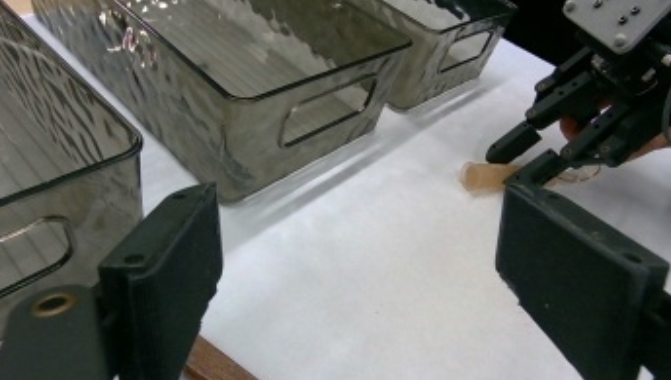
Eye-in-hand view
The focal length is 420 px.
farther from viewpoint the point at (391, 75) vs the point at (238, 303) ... point at (391, 75)
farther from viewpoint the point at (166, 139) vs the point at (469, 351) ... point at (166, 139)
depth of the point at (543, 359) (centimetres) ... 23.0
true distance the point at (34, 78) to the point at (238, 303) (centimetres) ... 16.0
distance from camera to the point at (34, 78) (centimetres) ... 21.7
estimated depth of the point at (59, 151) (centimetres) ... 24.1
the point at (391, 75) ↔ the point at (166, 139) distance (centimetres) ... 15.5
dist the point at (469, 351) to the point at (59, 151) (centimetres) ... 25.4
